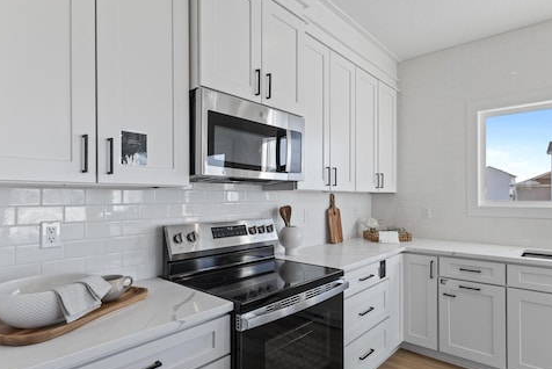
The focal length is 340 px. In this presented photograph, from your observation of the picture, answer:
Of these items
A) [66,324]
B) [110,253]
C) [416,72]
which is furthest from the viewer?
[416,72]

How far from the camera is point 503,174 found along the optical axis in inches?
112

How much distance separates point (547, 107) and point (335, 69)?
6.00 feet

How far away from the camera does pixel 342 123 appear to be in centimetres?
269

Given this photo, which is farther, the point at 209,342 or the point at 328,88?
the point at 328,88

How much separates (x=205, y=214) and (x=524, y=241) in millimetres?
2580

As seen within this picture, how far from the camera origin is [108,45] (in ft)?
4.53

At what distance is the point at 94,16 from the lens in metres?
1.35

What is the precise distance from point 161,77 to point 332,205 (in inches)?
73.1

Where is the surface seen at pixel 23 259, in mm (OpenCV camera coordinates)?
(-988, 298, 1409)

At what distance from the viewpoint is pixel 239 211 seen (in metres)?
2.22

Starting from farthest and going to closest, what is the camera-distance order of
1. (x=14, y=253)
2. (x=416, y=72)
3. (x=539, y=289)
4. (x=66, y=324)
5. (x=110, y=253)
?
(x=416, y=72), (x=539, y=289), (x=110, y=253), (x=14, y=253), (x=66, y=324)

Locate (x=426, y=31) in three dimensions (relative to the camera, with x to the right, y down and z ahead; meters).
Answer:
(1.30, -1.31, 2.83)

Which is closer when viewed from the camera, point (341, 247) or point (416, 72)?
point (341, 247)

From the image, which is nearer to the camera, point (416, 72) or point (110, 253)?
point (110, 253)

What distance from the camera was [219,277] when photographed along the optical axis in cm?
179

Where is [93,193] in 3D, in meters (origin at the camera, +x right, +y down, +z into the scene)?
(-0.82, 0.04, 1.60)

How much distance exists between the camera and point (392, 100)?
11.0ft

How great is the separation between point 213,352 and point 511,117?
3.08m

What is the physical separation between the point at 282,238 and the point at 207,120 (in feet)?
3.47

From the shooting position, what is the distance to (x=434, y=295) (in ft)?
8.39

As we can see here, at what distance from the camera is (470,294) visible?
2.38 m

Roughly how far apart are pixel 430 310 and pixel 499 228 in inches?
38.1
